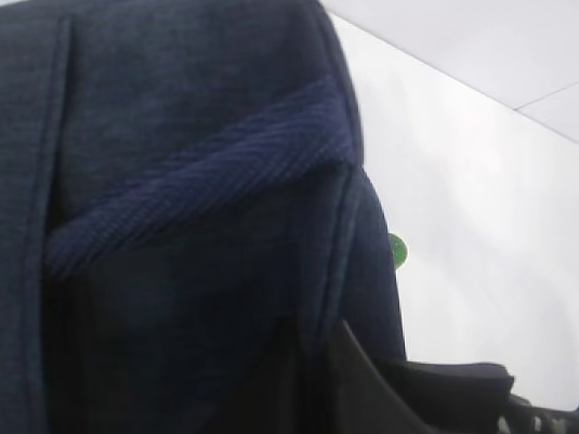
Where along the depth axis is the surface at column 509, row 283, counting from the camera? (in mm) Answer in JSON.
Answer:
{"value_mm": 449}
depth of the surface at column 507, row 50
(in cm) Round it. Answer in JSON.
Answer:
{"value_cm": 43}
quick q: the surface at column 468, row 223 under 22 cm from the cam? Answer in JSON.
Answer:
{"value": false}
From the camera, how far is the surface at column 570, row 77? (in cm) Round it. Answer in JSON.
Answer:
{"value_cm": 45}
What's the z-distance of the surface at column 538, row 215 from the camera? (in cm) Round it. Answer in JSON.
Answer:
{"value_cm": 49}
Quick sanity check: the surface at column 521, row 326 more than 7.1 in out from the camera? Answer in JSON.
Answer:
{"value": true}
